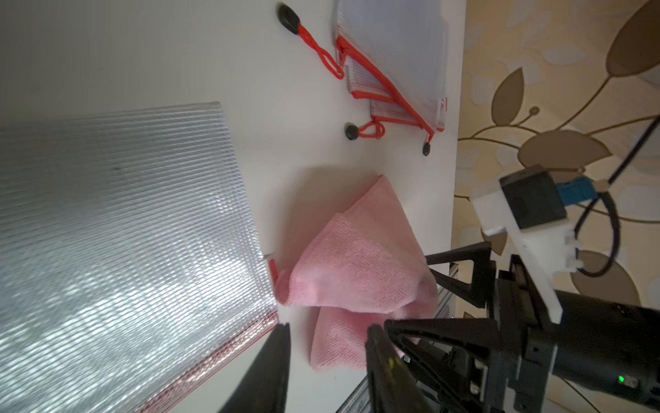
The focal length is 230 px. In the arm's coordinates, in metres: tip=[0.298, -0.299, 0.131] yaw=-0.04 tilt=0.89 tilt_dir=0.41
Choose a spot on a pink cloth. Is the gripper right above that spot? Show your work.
Pink cloth: at (356, 267)
Going straight down, the gripper lands at: (217, 266)
Offset right in the picture ≈ 0.088 m
Offset up in the picture ≈ -0.010 m
Picture right, in the arm's axes = (cos(yaw), sin(yaw)) = (cos(-0.04), sin(-0.04)) = (0.999, -0.040)
Picture up, in the arm's axes = (-sin(yaw), cos(yaw)) = (0.040, 0.999)
Move = offset right * picture right + offset up * picture up = 0.088 * (0.999, -0.040) + (-0.010) * (0.040, 0.999) = (0.088, -0.014) m
Goal = tip + move = (0.298, -0.299) + (0.088, -0.014) = (0.386, -0.313) m
Length of the move = sqrt(0.088^2 + (-0.014)^2) = 0.089 m
Lined up (within 0.02 m)? 0.089 >= 0.02, so no
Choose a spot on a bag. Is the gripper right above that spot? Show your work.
Bag: at (125, 232)
Going straight down, the gripper lands at: (217, 266)
Offset right in the picture ≈ -0.047 m
Offset up in the picture ≈ 0.033 m
Picture right, in the arm's axes = (cos(yaw), sin(yaw)) = (cos(-0.04), sin(-0.04)) = (0.999, -0.040)
Picture up, in the arm's axes = (-sin(yaw), cos(yaw)) = (0.040, 0.999)
Move = offset right * picture right + offset up * picture up = -0.047 * (0.999, -0.040) + 0.033 * (0.040, 0.999) = (-0.046, 0.035) m
Goal = tip + move = (0.298, -0.299) + (-0.046, 0.035) = (0.252, -0.264) m
Length of the move = sqrt((-0.046)^2 + 0.035^2) = 0.058 m
Lined up (within 0.02 m)? 0.058 >= 0.02, so no
